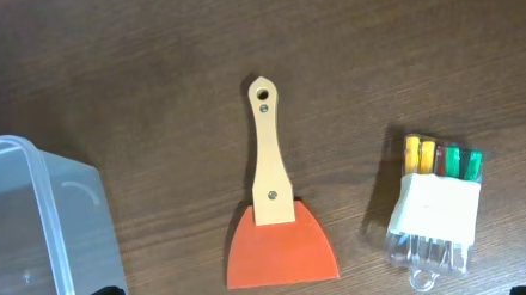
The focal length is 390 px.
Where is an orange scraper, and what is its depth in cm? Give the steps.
Location: (281, 251)
Edge pixels: (263, 77), (283, 283)
Size in the image = √((283 − 263)² + (283 − 77)²) = 207 px
True size ≈ 18.2 cm
Distance from the camera = focal length × true size / size in the image = 390 × 18.2 / 207 = 34.3 cm
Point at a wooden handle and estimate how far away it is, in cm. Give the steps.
Location: (273, 190)
Edge pixels: (263, 77), (275, 223)
Size in the image = √((275 − 263)² + (223 − 77)²) = 146 px
True size ≈ 12.8 cm
Distance from the camera = focal length × true size / size in the image = 390 × 12.8 / 146 = 34.2 cm
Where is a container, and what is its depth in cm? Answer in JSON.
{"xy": [25, 254], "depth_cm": 35.1}
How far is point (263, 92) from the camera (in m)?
0.35
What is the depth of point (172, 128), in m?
0.36
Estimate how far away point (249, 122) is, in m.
0.36
